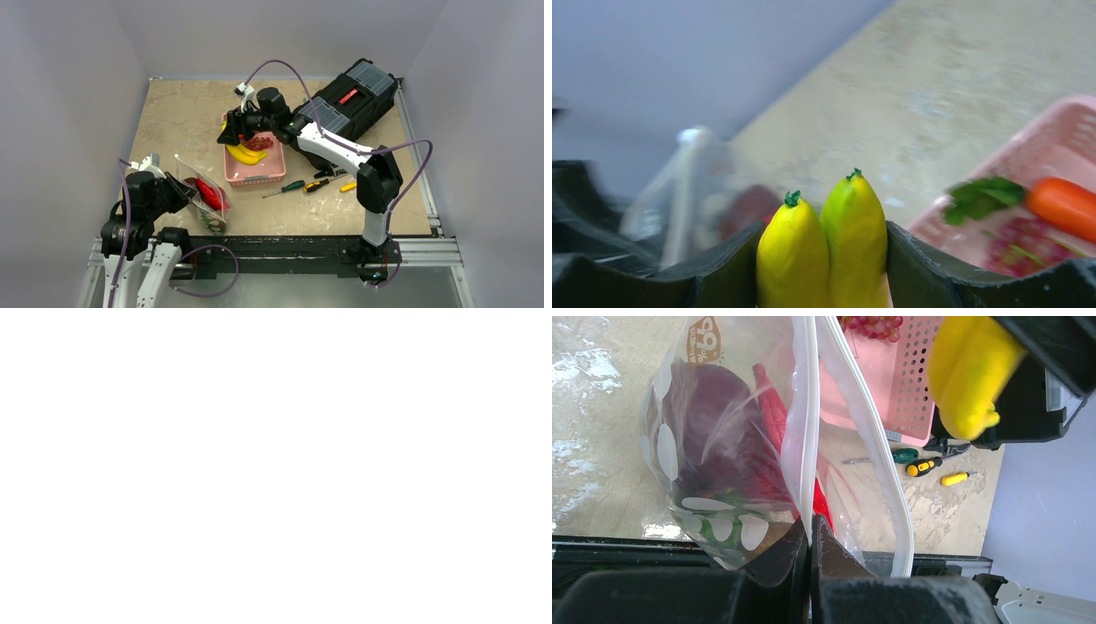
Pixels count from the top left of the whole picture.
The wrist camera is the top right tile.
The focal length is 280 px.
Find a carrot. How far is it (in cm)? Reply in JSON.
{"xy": [1065, 205], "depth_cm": 24.3}
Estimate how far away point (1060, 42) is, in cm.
33.8
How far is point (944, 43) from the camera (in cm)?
42.3
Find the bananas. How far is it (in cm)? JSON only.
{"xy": [831, 244], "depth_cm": 10.9}
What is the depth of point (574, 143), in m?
0.527
